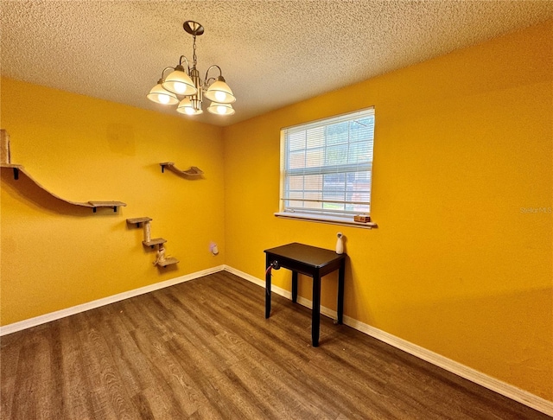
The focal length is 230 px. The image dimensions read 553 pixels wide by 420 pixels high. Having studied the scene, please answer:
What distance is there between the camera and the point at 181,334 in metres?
2.11

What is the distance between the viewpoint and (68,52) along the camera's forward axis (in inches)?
65.8

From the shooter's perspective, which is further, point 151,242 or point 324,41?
point 151,242

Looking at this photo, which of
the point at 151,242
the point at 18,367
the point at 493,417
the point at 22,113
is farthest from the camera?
the point at 151,242

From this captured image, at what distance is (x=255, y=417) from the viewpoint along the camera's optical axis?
1345mm

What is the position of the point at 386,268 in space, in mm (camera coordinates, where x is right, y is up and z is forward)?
(983, -520, 2020)

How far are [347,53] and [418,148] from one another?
3.00 feet

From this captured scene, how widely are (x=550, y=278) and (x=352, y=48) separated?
193 centimetres

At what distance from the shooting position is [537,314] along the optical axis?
4.60 ft

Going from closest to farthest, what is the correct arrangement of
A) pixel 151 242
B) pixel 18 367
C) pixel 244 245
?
pixel 18 367, pixel 151 242, pixel 244 245

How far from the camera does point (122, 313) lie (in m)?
2.48

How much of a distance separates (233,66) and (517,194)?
220cm

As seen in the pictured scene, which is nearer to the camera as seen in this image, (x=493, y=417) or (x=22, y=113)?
(x=493, y=417)

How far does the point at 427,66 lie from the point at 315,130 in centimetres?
111

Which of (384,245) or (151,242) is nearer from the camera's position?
(384,245)

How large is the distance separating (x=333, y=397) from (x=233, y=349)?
86 cm

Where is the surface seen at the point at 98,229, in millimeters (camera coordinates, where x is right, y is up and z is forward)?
(-2047, -224, 2609)

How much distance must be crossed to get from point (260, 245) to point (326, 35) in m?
2.45

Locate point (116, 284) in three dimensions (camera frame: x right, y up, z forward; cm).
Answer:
(-195, -91, 275)

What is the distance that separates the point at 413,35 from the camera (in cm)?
146

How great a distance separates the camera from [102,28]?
1.42m

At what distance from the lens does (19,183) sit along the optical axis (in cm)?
214

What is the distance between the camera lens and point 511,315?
148 cm
